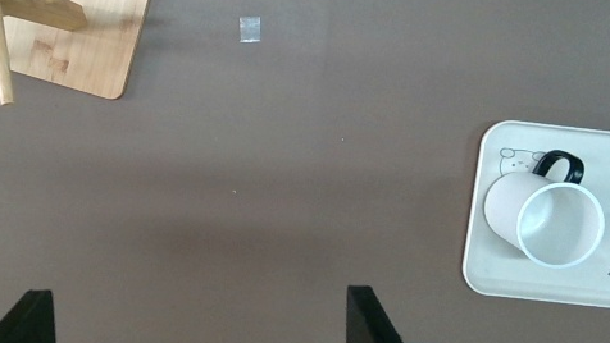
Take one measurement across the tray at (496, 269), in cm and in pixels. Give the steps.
Actual size ≈ 22.1 cm
Edge pixels: (549, 301), (568, 127)
Size in the image = √((568 − 549)² + (301 − 127)²) = 175 px
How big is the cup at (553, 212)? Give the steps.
Actual size ≈ 9.9 cm
Edge pixels: (505, 239), (590, 193)
Size in the image = √((590 − 505)² + (239 − 193)²) = 97 px
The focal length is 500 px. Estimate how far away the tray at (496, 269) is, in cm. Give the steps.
Distance from the camera = focal length × actual size / size in the image = 500 × 22.1 / 175 = 63.1 cm
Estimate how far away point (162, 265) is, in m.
0.615
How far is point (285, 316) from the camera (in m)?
0.621
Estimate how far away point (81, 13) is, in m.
0.568
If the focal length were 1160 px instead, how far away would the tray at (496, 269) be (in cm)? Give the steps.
Distance from the camera = focal length × actual size / size in the image = 1160 × 22.1 / 175 = 146.5 cm
